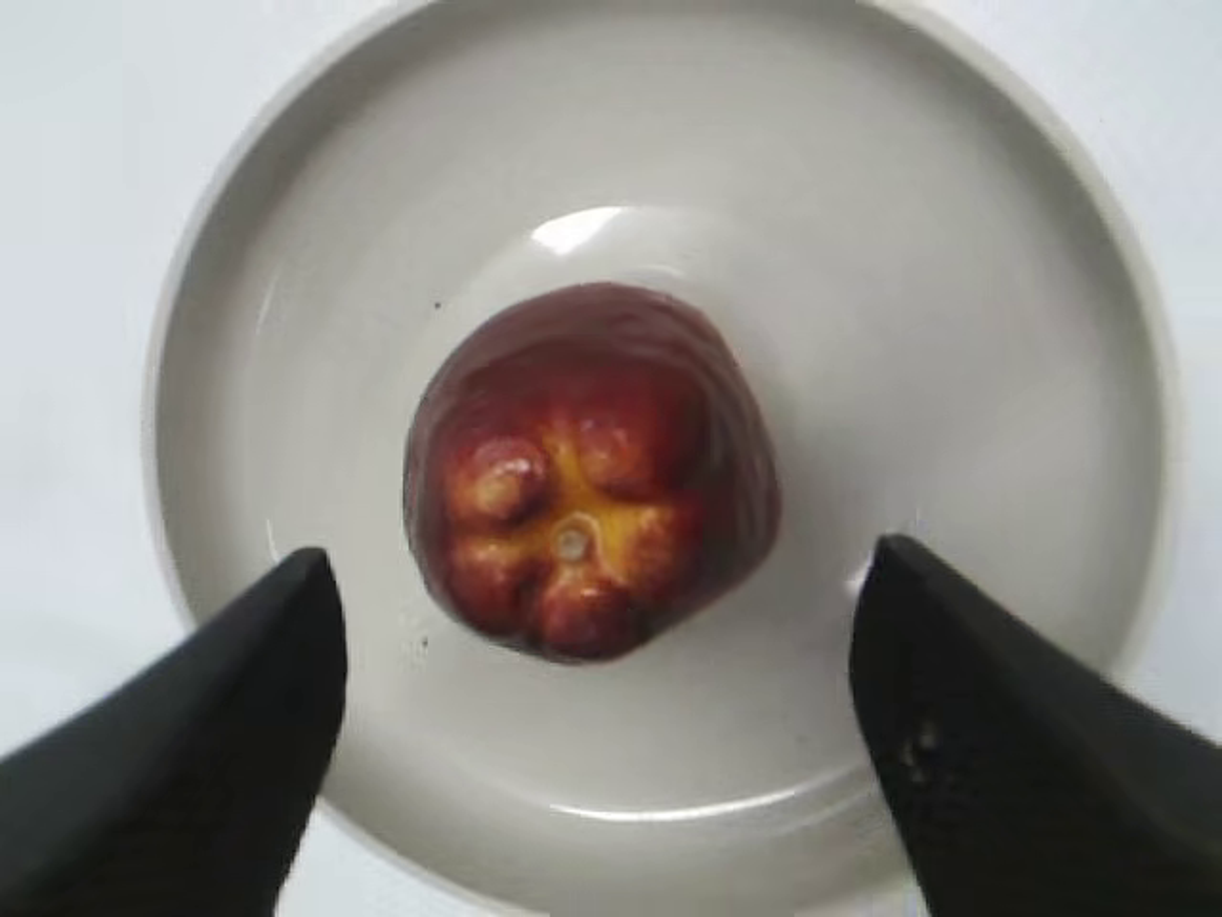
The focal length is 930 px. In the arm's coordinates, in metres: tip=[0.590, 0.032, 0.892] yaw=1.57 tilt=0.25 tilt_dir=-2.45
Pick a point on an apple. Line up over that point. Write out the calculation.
Apple: at (589, 469)
Spot straight below the gripper: (632, 541)
Offset right in the image ≈ -0.006 m
Offset up in the image ≈ 0.012 m
Image right, in the arm's axes = (cos(yaw), sin(yaw)) = (cos(1.57), sin(1.57)) = (0.001, 1.000)
Image up, in the arm's axes = (-sin(yaw), cos(yaw)) = (-1.000, 0.001)
Move = offset right · image right + offset up · image up = -0.006 · (0.001, 1.000) + 0.012 · (-1.000, 0.001) = (-0.012, -0.006) m
New position = tip + move = (0.590, 0.032) + (-0.012, -0.006) = (0.578, 0.026) m
Distance to move = √((-0.012)² + (-0.006)²) = 0.013 m
Already lined up (within 0.02 m)? 0.013 < 0.02, so yes
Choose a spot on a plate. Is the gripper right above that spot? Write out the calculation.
Plate: at (993, 287)
Spot straight below the gripper: (632, 541)
Offset right in the image ≈ 0.071 m
Offset up in the image ≈ 0.034 m
Image right, in the arm's axes = (cos(yaw), sin(yaw)) = (cos(1.57), sin(1.57)) = (0.001, 1.000)
Image up, in the arm's axes = (-sin(yaw), cos(yaw)) = (-1.000, 0.001)
Move = offset right · image right + offset up · image up = 0.071 · (0.001, 1.000) + 0.034 · (-1.000, 0.001) = (-0.034, 0.071) m
New position = tip + move = (0.590, 0.032) + (-0.034, 0.071) = (0.556, 0.103) m
Distance to move = √((-0.034)² + 0.071²) = 0.079 m
Lined up (within 0.02 m)? 0.079 ≥ 0.02, so no
